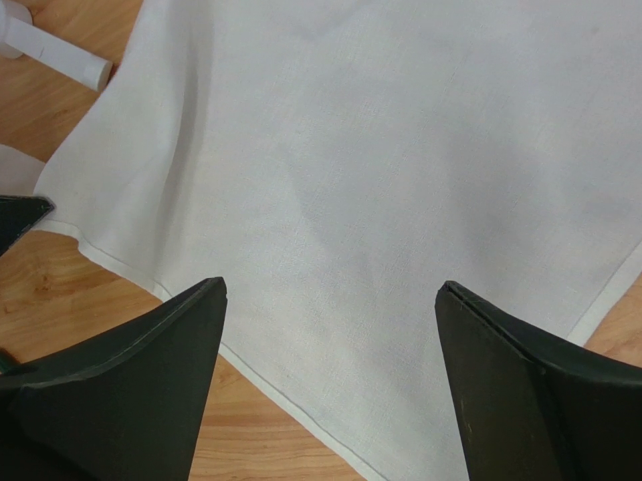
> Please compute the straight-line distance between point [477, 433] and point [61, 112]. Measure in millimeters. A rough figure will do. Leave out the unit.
493
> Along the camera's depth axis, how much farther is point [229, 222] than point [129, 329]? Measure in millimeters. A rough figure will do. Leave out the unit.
251
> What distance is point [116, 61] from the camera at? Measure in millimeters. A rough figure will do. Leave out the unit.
412
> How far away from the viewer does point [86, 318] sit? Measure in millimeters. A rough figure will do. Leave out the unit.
425
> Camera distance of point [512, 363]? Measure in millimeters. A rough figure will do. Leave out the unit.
84
